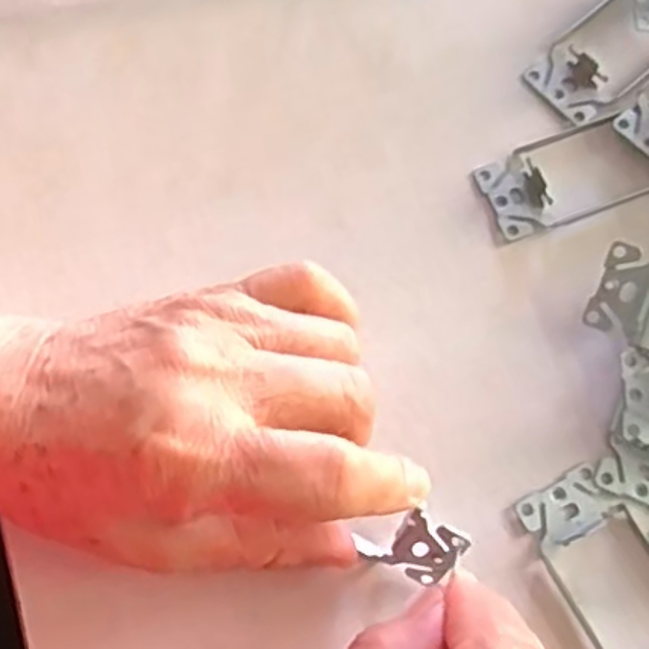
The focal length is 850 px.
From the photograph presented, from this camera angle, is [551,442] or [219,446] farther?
[551,442]

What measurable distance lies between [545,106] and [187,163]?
0.15m

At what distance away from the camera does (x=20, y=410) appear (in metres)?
0.26

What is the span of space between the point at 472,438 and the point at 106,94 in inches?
7.88

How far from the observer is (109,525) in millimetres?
251

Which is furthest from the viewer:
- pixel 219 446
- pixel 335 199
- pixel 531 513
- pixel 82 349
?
pixel 335 199

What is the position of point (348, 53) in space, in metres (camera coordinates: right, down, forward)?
(0.010, -0.112, 0.351)

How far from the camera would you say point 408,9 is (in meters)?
0.36

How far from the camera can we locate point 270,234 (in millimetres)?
328

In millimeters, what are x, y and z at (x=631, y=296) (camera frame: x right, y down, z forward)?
(112, -10, 311)

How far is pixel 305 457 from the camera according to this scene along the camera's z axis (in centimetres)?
23.0

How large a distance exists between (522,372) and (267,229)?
11.1cm

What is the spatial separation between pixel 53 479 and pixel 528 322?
0.18 m

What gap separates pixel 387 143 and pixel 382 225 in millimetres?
35

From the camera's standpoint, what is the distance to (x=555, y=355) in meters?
0.32

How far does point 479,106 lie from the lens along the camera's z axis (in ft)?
1.14

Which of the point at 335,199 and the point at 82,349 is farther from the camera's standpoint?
the point at 335,199

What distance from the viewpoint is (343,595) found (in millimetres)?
291

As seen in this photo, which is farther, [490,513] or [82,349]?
[490,513]

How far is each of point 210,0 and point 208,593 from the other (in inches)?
9.40

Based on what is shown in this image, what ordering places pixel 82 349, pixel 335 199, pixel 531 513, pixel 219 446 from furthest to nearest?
pixel 335 199 > pixel 531 513 > pixel 82 349 > pixel 219 446

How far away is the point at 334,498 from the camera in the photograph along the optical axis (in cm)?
22.7

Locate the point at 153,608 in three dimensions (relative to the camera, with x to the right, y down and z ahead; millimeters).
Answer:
(-59, 98, 289)
